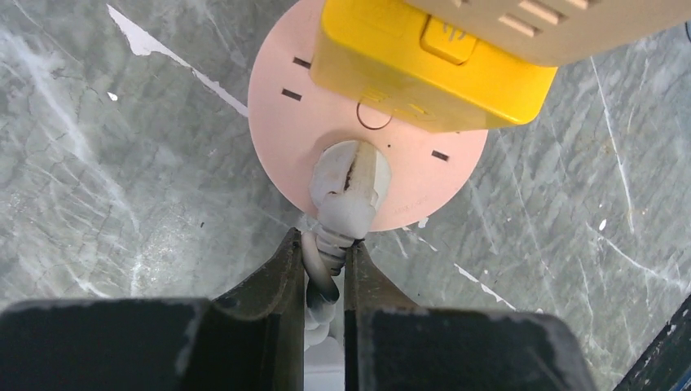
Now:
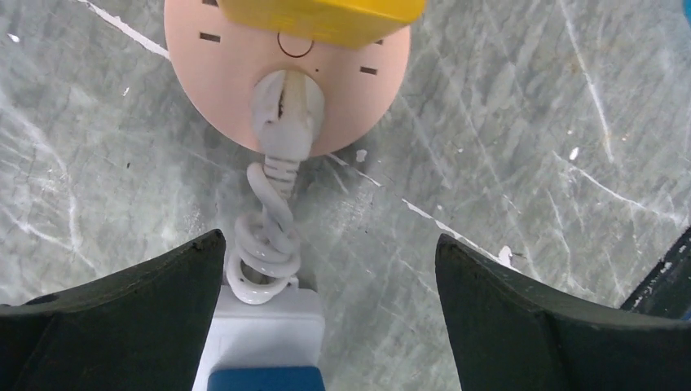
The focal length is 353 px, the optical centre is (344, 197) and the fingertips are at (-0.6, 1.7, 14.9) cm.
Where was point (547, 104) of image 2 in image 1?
[584, 180]
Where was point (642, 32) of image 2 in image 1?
[662, 122]
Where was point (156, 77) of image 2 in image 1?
[244, 140]
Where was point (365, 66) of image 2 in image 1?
[438, 150]
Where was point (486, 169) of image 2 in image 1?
[529, 237]
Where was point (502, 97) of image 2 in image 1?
[548, 172]
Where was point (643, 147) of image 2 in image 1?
[658, 221]
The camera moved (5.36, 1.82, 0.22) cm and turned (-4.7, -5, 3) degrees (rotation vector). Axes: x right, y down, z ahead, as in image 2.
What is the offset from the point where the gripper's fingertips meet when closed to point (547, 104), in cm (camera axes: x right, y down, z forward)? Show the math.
Match in image 1: (584, 180)
Lens distortion: small
Without the rotation = (584, 180) rotated by (4.7, 5, -3) degrees = (632, 134)
Disparity in x = 632 - 547 = 85 px
Pixels from centre = 632 - 344 = 288 px
Depth = (focal length * move right - pixels from centre * move ahead) / disparity = (353 * 5.36 - 288 * 0.22) / 85 = (1892.08 - 63.36) / 85 = 1828.72 / 85 = 21.5 cm
Right of the camera = (x - centre x) * depth / focal length = (547 - 344) * 21.5 / 353 = 12.4 cm
Down from the camera = (y - centre y) * depth / focal length = (104 - 197) * 21.5 / 353 = -5.7 cm
Offset = (right, down, depth) - fingertips = (12.4, -5.7, 21.5) - (-0.6, 1.7, 14.9) = (13.0, -7.4, 6.6) cm
Between the fingers? no
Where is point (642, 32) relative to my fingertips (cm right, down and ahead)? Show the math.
Match in image 1: (662, 122)
Lens distortion: small
Without the rotation = (662, 122) rotated by (4.7, 5, -3) degrees = (726, 63)
Disparity in x = 726 - 642 = 84 px
Pixels from centre = 726 - 344 = 382 px
Depth = (focal length * move right - pixels from centre * move ahead) / disparity = (353 * 5.36 - 382 * 0.22) / 84 = (1892.08 - 84.04) / 84 = 1808.04 / 84 = 21.5 cm
Right of the camera ≈ 18.4 cm
Down from the camera ≈ -10.2 cm
Offset = (right, down, depth) - fingertips = (18.4, -10.2, 21.5) - (-0.6, 1.7, 14.9) = (19.0, -11.9, 6.6) cm
Between the fingers? no
